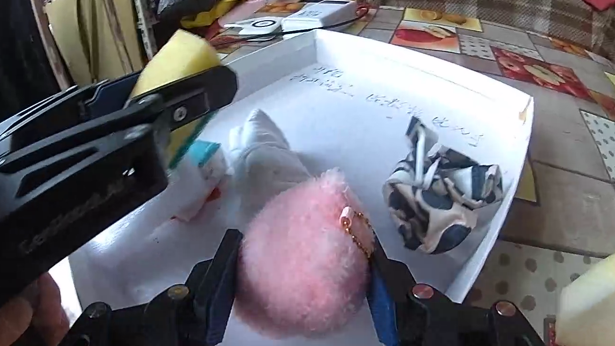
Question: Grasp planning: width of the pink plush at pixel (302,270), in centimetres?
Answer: That'd be about 4.4 cm.

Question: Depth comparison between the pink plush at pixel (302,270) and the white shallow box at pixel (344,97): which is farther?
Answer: The white shallow box is further.

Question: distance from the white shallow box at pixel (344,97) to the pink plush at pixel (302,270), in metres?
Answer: Straight line: 0.202 m.

